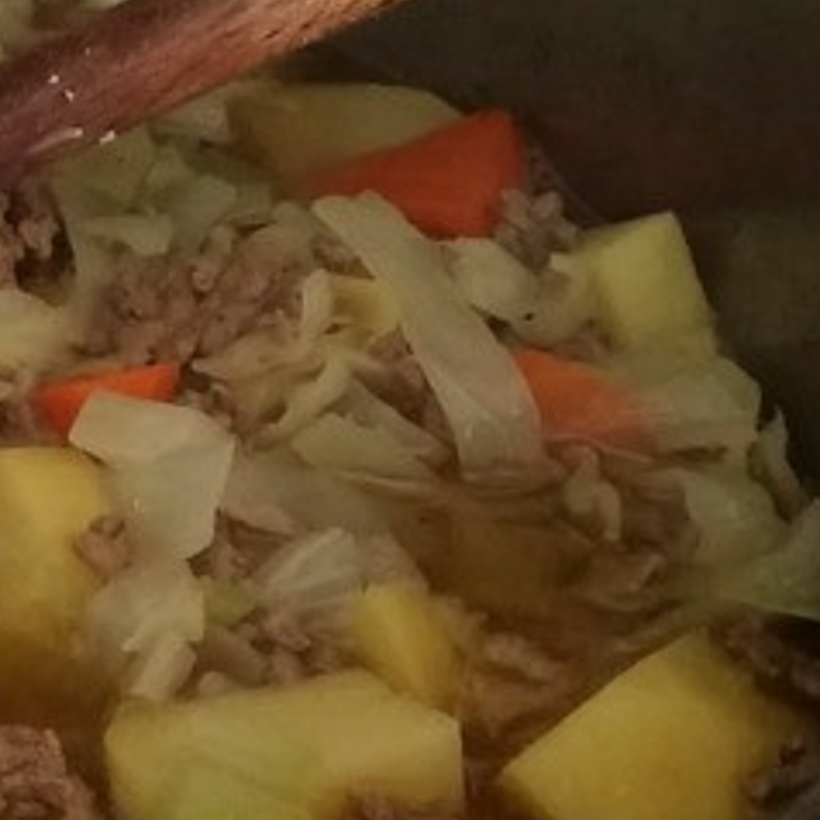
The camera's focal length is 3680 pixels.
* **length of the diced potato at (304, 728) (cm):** 3.4
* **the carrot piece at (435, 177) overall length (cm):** 2.5
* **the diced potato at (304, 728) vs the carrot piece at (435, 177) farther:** carrot piece
